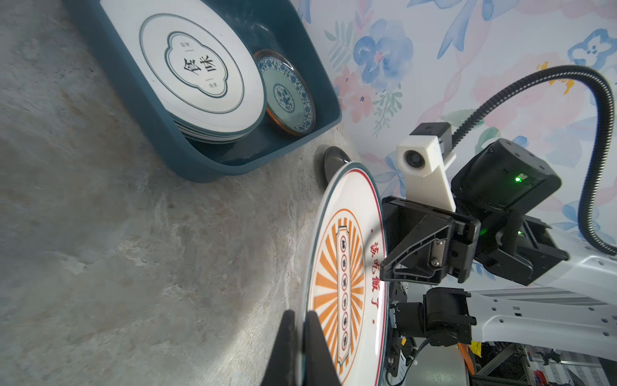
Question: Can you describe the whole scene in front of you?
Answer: My dark gripper fingers are at the bottom of the view, by a white plate with an orange sunburst pattern that stands on edge, and another black and white robot arm is on its right. A dark blue bin holding white plates and a smaller patterned dish sits on a mottled grey surface. Behind the other arm is a pale pink and blue floral backdrop, with a cluttered area at the lower right.

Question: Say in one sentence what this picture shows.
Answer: A robot's wrist view shows a plate with an orange sunburst design held up on edge between grippers above a grey surface, with a dark blue bin of plates nearby.

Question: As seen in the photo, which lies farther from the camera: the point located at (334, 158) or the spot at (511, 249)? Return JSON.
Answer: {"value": "point located at (334, 158)"}

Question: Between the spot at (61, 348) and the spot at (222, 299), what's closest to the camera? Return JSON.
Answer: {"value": "spot at (61, 348)"}

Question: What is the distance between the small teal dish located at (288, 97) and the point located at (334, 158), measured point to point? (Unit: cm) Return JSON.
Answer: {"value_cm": 15.0}

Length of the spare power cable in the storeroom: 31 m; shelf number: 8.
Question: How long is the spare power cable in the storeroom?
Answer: 31 m

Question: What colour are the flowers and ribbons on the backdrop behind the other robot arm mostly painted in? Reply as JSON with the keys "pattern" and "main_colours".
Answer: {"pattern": "floral with ribbons", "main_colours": ["blue", "pink"]}

